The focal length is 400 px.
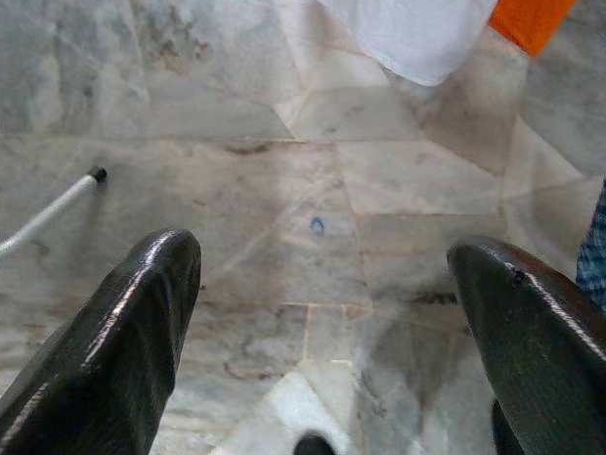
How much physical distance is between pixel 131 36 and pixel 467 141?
29.52 inches

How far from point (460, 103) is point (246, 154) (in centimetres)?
45.2

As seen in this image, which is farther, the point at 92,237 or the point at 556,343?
the point at 92,237

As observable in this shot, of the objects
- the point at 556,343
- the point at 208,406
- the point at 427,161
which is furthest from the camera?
the point at 427,161

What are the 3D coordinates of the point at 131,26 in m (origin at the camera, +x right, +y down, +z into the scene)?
(-0.378, -0.442, 0.869)

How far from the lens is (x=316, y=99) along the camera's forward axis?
0.805 meters

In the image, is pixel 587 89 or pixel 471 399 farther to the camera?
pixel 587 89

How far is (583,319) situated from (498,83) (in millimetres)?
913

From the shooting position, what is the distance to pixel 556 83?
836 millimetres

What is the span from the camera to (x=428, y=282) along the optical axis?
27.06 inches

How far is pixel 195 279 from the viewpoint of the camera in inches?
4.00

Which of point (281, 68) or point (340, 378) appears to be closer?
point (340, 378)

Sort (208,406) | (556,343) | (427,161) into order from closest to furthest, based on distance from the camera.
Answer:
1. (556,343)
2. (208,406)
3. (427,161)

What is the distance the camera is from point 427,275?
2.267ft

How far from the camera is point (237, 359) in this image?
2.110 feet

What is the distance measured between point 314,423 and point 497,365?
0.605 meters

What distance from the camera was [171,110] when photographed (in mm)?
802

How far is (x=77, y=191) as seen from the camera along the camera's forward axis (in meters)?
0.705

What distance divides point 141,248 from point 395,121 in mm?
770

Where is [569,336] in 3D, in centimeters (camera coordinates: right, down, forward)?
(4.1, 1.7, 6.0)

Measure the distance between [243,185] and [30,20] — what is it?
2.117ft

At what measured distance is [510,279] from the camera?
0.075 metres

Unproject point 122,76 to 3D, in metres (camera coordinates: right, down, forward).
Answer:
(-0.380, -0.317, 0.831)
